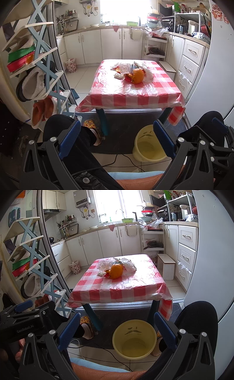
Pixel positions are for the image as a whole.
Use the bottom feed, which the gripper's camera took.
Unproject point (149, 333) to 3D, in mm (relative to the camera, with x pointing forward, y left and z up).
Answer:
(441, -184, -258)

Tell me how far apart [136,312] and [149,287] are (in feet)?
1.531

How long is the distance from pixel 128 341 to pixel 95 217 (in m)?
2.363

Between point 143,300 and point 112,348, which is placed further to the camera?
point 112,348

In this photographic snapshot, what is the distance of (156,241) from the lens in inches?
50.39

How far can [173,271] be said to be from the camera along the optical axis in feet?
3.305

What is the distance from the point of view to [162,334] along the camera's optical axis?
0.081 meters

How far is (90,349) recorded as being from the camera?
56.5cm

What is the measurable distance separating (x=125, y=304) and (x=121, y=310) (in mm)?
81

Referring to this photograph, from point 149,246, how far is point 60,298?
1.399 meters

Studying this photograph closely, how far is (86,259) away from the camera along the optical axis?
174.0 cm

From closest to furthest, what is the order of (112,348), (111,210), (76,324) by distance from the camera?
(76,324)
(112,348)
(111,210)

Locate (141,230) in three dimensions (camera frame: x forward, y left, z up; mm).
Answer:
(1161, -387, 883)

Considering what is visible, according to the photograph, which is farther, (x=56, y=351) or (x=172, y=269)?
(x=172, y=269)

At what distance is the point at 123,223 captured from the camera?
4.127 feet

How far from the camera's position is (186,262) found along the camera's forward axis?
69.6 cm

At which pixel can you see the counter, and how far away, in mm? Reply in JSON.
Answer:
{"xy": [180, 223], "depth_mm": 580}

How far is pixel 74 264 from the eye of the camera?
1622mm
